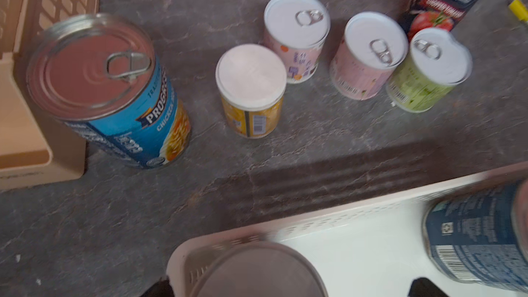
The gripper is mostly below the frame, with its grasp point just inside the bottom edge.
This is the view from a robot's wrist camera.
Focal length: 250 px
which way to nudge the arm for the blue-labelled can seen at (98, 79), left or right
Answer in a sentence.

I'd say left.

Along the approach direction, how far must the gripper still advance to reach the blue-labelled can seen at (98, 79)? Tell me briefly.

Around 5 inches to go.

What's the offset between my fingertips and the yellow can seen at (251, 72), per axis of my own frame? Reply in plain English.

1 inch left, 2 inches up and 7 inches forward, relative to the hand.

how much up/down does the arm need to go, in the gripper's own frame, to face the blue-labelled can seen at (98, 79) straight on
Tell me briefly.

2 inches up in the tool frame.

